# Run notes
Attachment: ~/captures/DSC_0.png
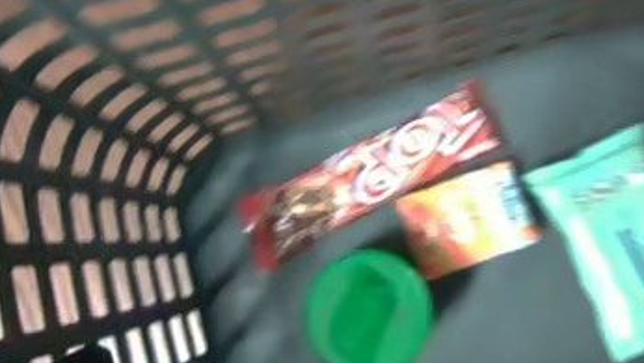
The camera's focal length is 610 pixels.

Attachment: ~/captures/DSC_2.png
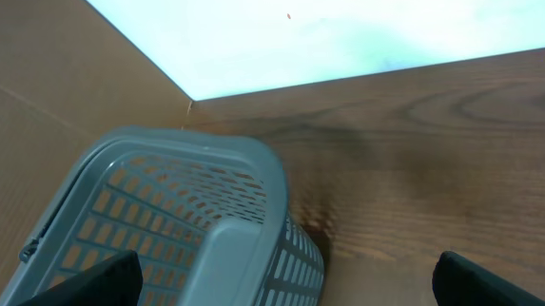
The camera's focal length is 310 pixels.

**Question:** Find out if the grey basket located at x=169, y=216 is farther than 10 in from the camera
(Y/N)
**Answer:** Y

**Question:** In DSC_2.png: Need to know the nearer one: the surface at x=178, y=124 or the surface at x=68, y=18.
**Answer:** The surface at x=68, y=18

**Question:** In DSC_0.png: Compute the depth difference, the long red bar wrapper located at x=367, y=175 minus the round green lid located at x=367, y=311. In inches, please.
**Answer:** ~3.0 in

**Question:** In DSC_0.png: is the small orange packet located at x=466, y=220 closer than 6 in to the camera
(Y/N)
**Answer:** N

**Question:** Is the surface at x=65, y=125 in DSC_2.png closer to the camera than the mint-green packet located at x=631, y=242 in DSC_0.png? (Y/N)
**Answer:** N

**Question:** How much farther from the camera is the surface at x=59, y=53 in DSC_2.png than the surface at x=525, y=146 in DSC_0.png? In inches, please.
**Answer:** 6.3 in

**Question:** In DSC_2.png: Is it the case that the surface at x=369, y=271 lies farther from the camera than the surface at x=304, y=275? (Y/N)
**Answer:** Y

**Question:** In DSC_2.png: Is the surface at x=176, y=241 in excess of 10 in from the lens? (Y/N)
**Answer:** Y

